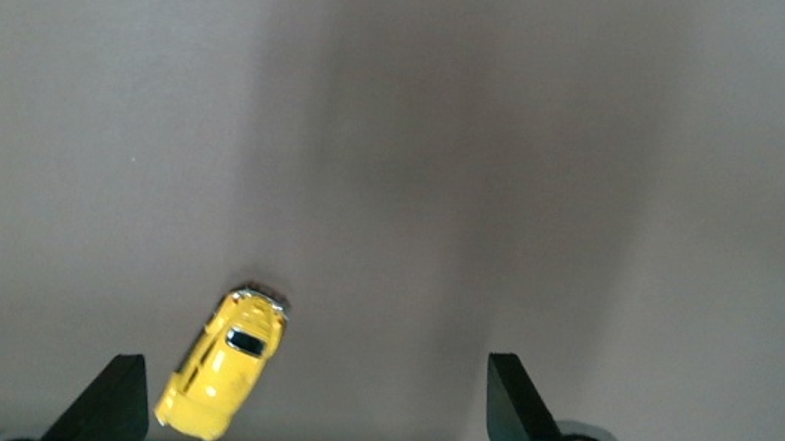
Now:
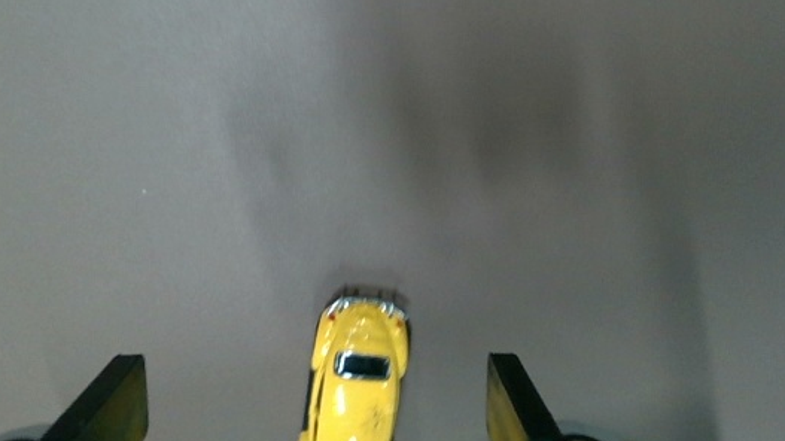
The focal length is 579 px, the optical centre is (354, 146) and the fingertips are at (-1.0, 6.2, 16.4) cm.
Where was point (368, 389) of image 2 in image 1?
[242, 359]
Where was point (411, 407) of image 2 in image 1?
[264, 381]
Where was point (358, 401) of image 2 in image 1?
[232, 366]
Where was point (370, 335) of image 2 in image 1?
[257, 322]
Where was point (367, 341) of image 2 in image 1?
[254, 326]
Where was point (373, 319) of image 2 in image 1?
[263, 312]
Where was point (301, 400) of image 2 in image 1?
[184, 350]
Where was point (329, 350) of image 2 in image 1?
[226, 323]
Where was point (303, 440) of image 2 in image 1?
[174, 379]
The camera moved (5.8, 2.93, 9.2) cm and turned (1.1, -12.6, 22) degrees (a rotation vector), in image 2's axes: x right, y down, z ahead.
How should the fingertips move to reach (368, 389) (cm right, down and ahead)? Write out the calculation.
In image 1: (242, 359)
Lens distortion: small
Corrected for the turn = (242, 359) rotated by (-1.1, 12.6, -22) degrees = (457, 373)
Parallax in x = 457 − 368 = 89 px
Pixels from centre = 457 − 354 = 103 px
Depth = (focal length × move right − pixels from centre × move ahead) ÷ parallax = (579 × 5.8 − 103 × 9.2) ÷ 89 = (3358.2 − 947.6) ÷ 89 = 2410.6 ÷ 89 = 27.1 cm
Right of the camera = (x − centre x) × depth ÷ focal length = (368 − 354) × 27.1 ÷ 579 = 0.7 cm
Down from the camera = (y − centre y) × depth ÷ focal length = (389 − 146) × 27.1 ÷ 579 = 11.4 cm
Offset = (right, down, depth) − fingertips = (0.7, 11.4, 27.1) − (-1.0, 6.2, 16.4) = (1.7, 5.2, 10.7) cm
Between the fingers? no
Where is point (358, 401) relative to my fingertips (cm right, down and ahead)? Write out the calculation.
In image 1: (232, 366)
Lens distortion: small
Corrected for the turn = (232, 366) rotated by (-1.1, 12.6, -22) degrees = (451, 383)
Parallax in x = 451 − 358 = 93 px
Pixels from centre = 451 − 354 = 97 px
Depth = (focal length × move right − pixels from centre × move ahead) ÷ parallax = (579 × 5.8 − 97 × 9.2) ÷ 93 = (3358.2 − 892.4) ÷ 93 = 2465.8 ÷ 93 = 26.5 cm
Right of the camera = (x − centre x) × depth ÷ focal length = (358 − 354) × 26.5 ÷ 579 = 0.2 cm
Down from the camera = (y − centre y) × depth ÷ focal length = (401 − 146) × 26.5 ÷ 579 = 11.7 cm
Offset = (right, down, depth) − fingertips = (0.2, 11.7, 26.5) − (-1.0, 6.2, 16.4) = (1.2, 5.5, 10.1) cm
Between the fingers? no
